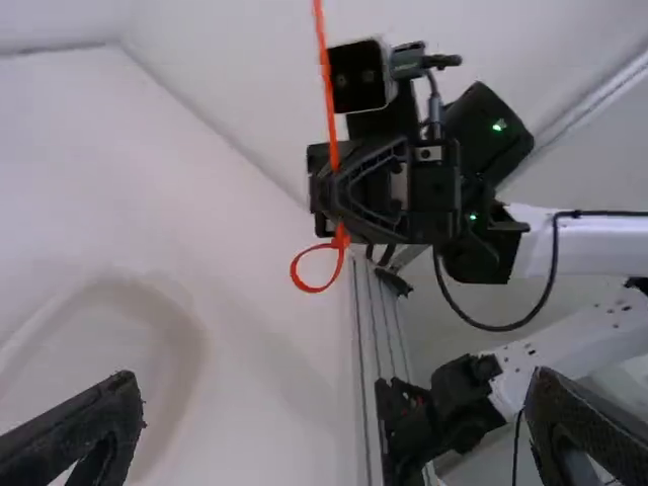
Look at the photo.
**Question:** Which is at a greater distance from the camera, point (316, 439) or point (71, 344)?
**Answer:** Point (316, 439)

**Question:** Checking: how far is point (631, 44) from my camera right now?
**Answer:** 0.783m

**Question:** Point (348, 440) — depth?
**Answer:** 0.531m

